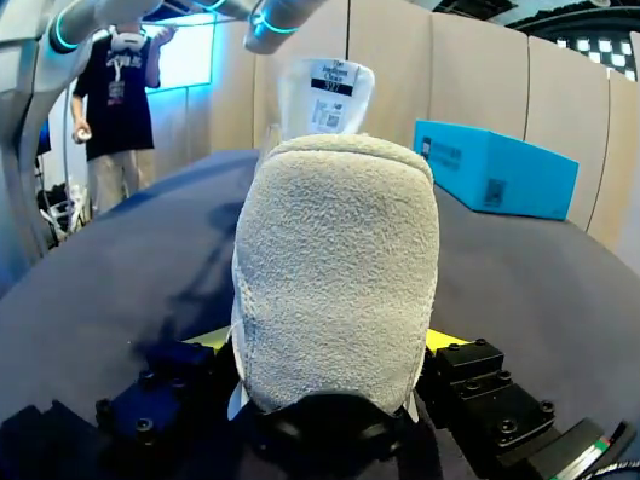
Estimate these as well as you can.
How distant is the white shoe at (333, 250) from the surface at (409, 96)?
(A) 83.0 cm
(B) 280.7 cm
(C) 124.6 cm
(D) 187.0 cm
(D)
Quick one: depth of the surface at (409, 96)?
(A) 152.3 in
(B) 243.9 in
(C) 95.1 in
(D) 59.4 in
(D)
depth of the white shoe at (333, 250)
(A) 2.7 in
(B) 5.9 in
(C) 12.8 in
(A)
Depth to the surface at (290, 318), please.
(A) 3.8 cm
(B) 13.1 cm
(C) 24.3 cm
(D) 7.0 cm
(D)
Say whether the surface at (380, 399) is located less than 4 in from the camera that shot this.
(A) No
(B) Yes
(B)
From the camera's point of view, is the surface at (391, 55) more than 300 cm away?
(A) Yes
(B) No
(B)
